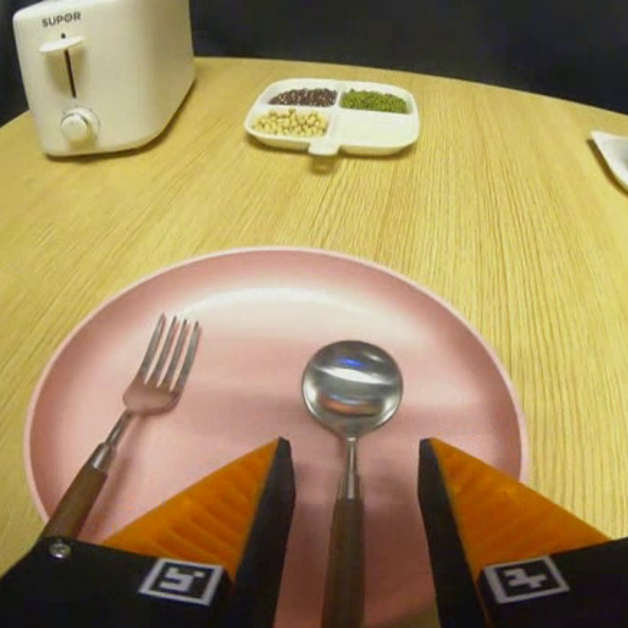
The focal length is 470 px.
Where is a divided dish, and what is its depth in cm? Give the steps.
Location: (334, 117)
Endpoints: (247, 117), (418, 117)
Size in the image = 418 - 247 = 171 px
True size ≈ 15.9 cm
Depth = focal length * true size / size in the image = 470 * 15.9 / 171 = 43.7 cm
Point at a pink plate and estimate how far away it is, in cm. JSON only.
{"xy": [274, 326], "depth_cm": 23.0}
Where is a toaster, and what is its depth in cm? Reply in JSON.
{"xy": [104, 66], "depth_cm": 29.6}
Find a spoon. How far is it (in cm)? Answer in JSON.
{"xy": [350, 441], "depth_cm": 17.9}
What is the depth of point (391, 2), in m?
0.598
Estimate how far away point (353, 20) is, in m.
0.631
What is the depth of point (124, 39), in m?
0.288
